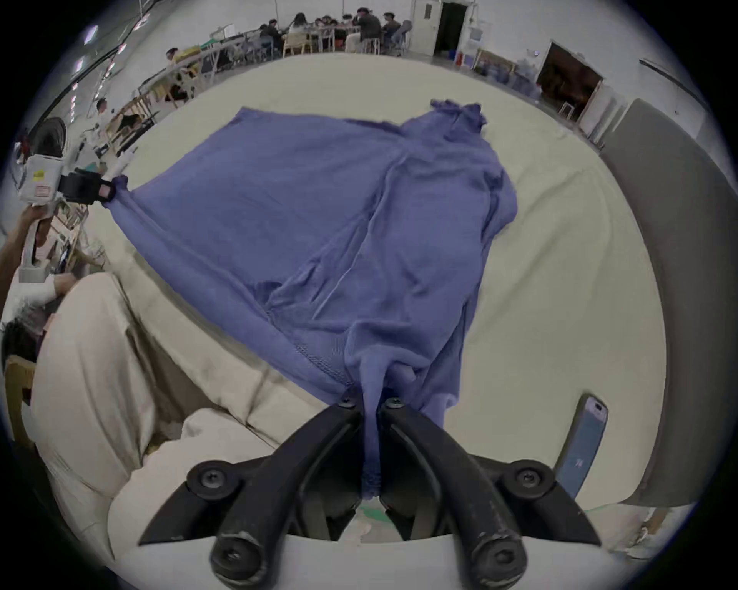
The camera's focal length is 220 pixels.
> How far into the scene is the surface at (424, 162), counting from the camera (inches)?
6.9 in
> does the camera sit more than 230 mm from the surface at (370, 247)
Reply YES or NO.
NO
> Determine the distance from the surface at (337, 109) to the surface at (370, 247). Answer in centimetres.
38.4 cm
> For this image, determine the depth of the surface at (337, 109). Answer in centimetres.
32.5 cm
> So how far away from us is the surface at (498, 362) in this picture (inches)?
6.7 in
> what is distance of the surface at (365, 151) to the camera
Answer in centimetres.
18.2 cm
